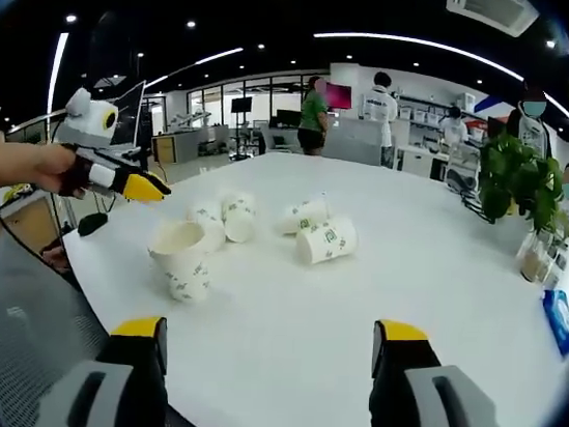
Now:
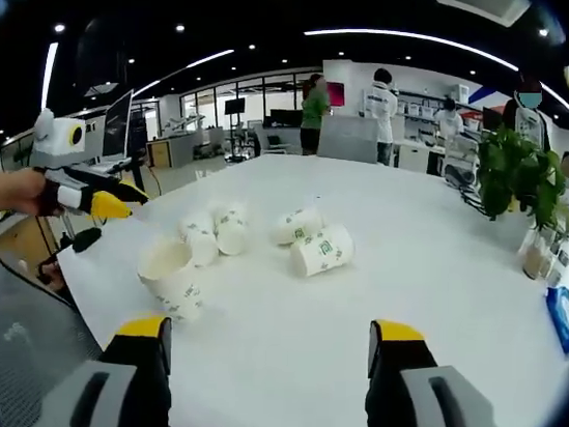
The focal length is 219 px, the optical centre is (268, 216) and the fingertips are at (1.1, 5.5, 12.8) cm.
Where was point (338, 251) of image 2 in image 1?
[342, 240]
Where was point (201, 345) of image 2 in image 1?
[206, 328]
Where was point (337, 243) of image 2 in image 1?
[342, 233]
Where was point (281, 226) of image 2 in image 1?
[287, 216]
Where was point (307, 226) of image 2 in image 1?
[312, 217]
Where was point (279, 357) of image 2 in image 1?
[284, 339]
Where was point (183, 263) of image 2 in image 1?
[195, 241]
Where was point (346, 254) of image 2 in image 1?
[350, 244]
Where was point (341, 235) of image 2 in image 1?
[346, 226]
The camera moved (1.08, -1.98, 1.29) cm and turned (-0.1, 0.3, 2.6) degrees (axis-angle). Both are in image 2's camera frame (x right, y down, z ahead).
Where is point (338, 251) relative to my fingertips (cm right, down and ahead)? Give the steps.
In image 1: (342, 240)
Lens distortion: small
Corrected for the turn = (342, 240) rotated by (0.1, -0.3, -2.6) degrees = (342, 236)
Disparity in y = 236 − 251 = -15 px
Pixels from centre = 236 − 216 = 20 px
Depth = (focal length × move down − pixels from centre × move ahead) / disparity = (219 × (-1.98) − 20 × 1.29) / (-15) = (-433.62 − 25.8) / (-15) = -459.42 / (-15) = 30.6 cm
Right of the camera ≈ 10.2 cm
Down from the camera ≈ 5.1 cm
Offset = (right, down, depth) − fingertips = (10.2, 5.1, 30.6) − (1.1, 5.5, 12.8) = (9.1, -0.4, 17.8) cm
Between the fingers? no
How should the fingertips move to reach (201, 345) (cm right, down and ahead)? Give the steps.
In image 1: (206, 328)
Lens distortion: too large to triangulate
Depth ≈ 21.5 cm
Right of the camera ≈ -7.9 cm
Down from the camera ≈ 15.1 cm
Offset = (right, down, depth) − fingertips = (-7.9, 15.1, 21.5) − (1.1, 5.5, 12.8) = (-9.0, 9.6, 8.7) cm
Between the fingers? no
